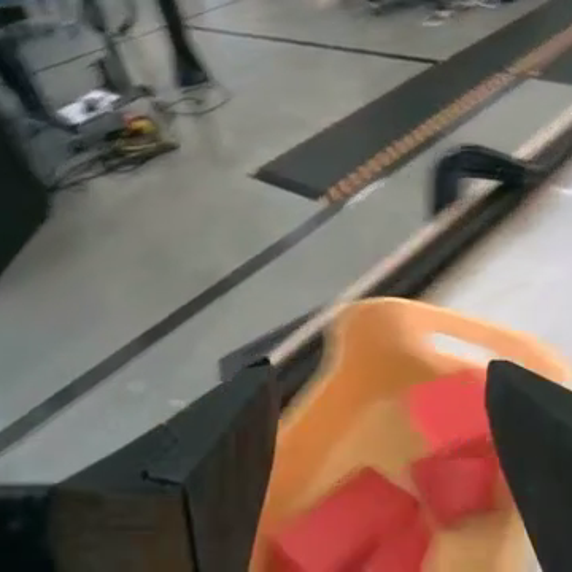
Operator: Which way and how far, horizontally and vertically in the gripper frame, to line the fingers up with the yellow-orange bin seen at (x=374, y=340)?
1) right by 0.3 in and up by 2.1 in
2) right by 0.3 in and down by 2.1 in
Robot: 2
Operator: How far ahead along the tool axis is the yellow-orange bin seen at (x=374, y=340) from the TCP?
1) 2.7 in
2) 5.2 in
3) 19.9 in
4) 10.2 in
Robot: 2
